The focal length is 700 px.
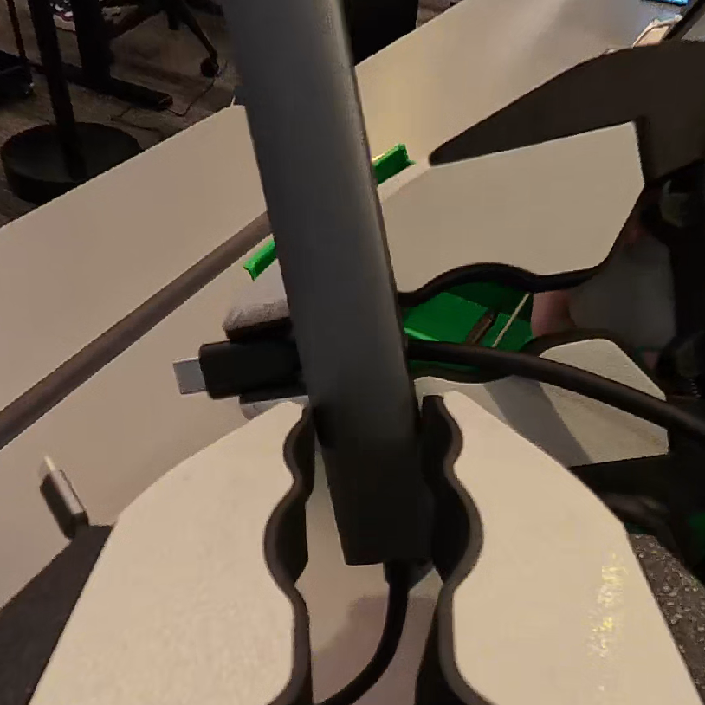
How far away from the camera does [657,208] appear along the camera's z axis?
144 mm

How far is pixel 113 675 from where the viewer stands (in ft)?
0.228

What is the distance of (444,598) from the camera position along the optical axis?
8.1 cm

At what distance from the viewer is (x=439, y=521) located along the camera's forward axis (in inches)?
3.94

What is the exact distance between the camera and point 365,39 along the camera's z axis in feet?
5.018

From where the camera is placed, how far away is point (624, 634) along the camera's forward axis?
0.074 m

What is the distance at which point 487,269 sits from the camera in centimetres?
14.6
